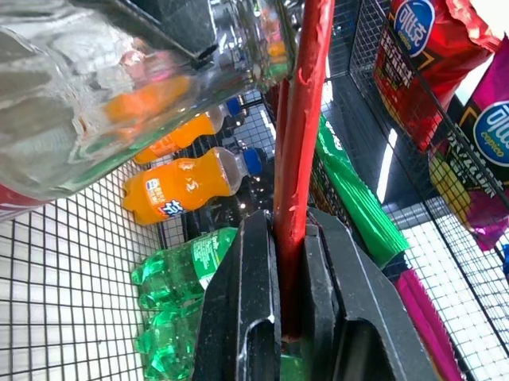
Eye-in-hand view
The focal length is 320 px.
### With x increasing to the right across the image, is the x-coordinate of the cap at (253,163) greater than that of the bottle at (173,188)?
Yes

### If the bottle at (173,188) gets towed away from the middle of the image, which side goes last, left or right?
Right

